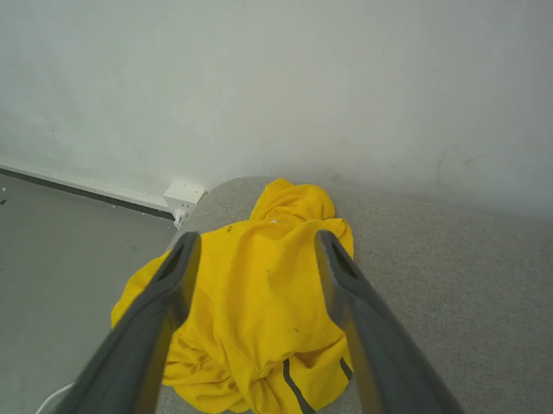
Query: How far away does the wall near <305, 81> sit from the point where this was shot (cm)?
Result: 39.3 centimetres
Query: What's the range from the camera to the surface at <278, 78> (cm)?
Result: 40.3 centimetres
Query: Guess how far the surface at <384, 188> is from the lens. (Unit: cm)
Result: 48.4 centimetres
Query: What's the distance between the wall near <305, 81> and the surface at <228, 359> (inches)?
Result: 13.6 inches
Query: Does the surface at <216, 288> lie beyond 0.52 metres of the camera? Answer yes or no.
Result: no
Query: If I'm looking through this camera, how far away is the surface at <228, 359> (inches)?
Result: 7.8 inches
